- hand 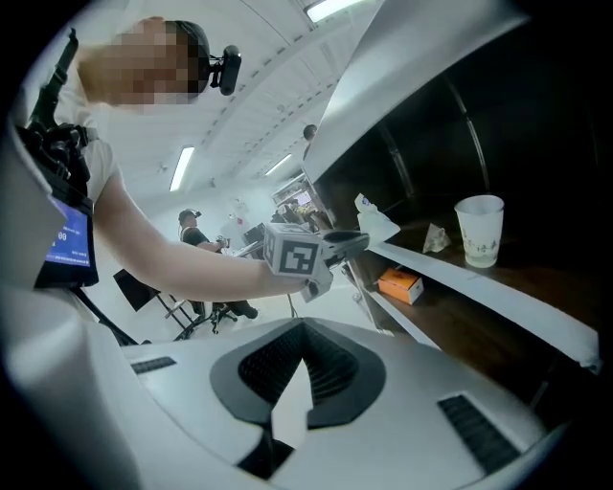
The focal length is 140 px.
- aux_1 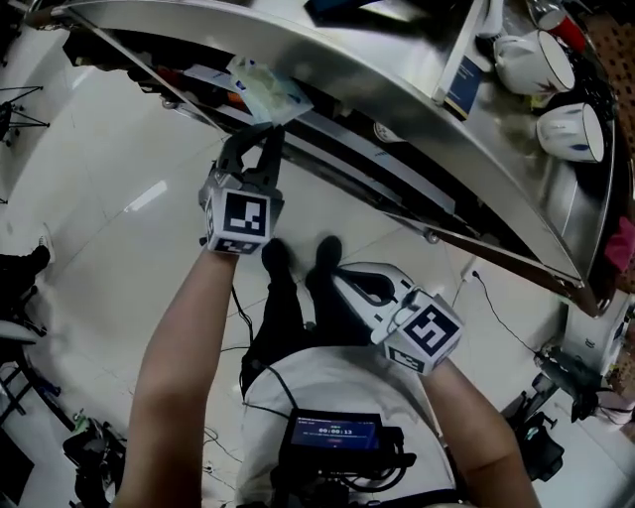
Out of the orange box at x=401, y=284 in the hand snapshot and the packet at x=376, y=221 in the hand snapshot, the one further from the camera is the orange box.
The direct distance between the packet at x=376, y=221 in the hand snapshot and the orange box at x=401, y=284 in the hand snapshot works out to 31.0 centimetres.
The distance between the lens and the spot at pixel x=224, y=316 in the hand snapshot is 208.3 centimetres.
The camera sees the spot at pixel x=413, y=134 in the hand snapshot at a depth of 36.5 centimetres.
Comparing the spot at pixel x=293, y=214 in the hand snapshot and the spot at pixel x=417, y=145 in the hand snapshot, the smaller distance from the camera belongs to the spot at pixel x=417, y=145 in the hand snapshot.
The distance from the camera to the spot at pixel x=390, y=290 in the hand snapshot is 49.0 centimetres.
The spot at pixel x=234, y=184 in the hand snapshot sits 368.7 centimetres from the camera.
